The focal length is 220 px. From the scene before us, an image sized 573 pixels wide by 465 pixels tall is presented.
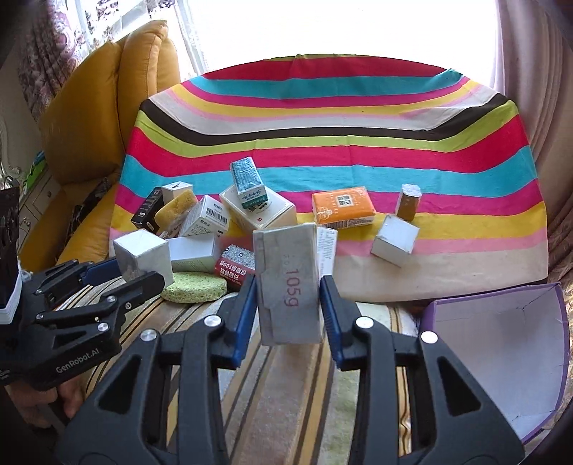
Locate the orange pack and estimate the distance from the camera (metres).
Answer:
[342,207], 0.265 metres

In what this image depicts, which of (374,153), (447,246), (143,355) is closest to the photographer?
(143,355)

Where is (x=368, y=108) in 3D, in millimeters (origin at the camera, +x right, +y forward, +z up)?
(210, 507, 305)

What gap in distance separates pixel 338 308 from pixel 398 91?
0.642m

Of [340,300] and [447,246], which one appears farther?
[447,246]

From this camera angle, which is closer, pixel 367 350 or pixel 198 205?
pixel 367 350

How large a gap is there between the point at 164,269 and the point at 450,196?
388mm

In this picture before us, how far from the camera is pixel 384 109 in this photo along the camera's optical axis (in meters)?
0.491

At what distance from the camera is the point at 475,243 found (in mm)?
227

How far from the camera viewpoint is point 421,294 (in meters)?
0.206

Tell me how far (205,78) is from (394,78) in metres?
0.579

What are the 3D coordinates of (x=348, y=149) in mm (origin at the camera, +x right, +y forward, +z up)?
(111, 391, 138)

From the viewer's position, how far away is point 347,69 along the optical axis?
0.502m

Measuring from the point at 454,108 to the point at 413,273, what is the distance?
0.424m

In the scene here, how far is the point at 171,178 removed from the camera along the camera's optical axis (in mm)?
428

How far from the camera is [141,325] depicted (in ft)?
0.504

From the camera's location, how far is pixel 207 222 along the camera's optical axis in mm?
242

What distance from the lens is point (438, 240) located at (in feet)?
0.799

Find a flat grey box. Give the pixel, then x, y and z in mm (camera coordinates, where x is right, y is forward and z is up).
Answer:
(288,283), at (-1, 110, -31)

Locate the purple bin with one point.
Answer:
(501, 358)
